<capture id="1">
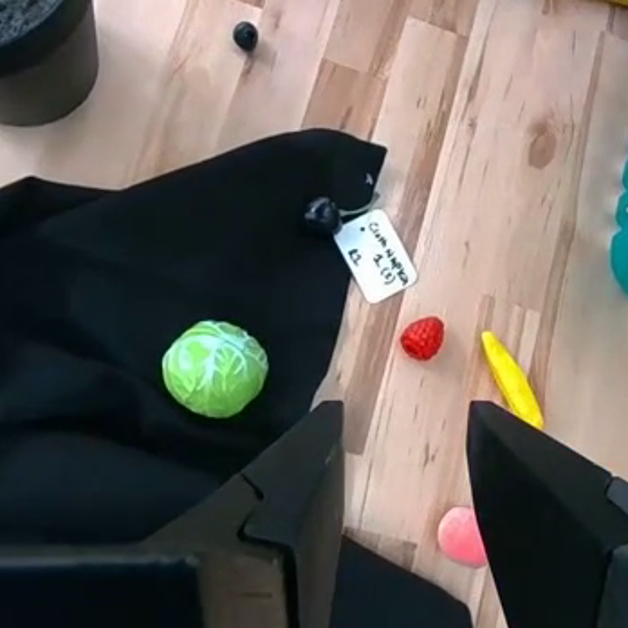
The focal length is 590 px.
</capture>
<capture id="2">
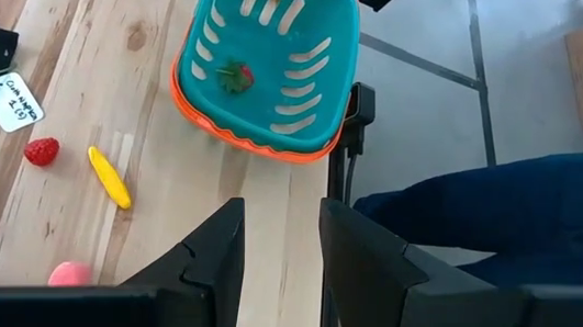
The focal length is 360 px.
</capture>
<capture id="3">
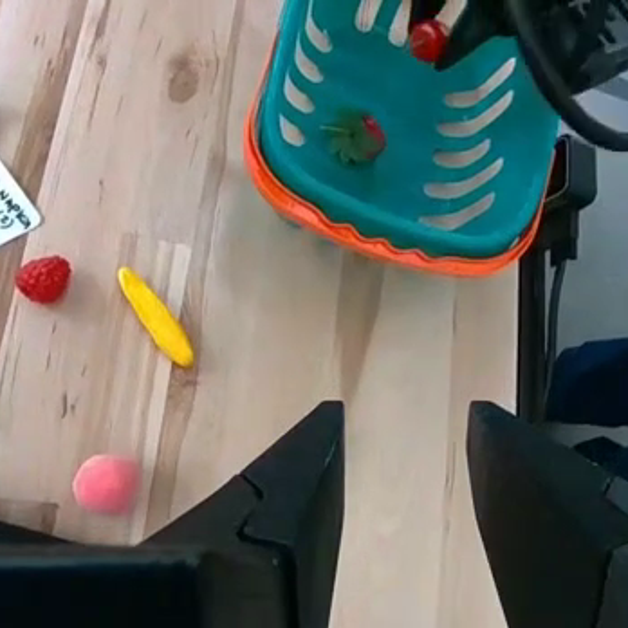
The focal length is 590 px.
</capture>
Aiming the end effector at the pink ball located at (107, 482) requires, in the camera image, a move down.
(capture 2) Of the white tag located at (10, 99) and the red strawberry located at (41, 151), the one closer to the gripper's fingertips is the red strawberry.
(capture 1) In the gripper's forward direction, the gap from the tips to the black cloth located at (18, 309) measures 18.5cm.
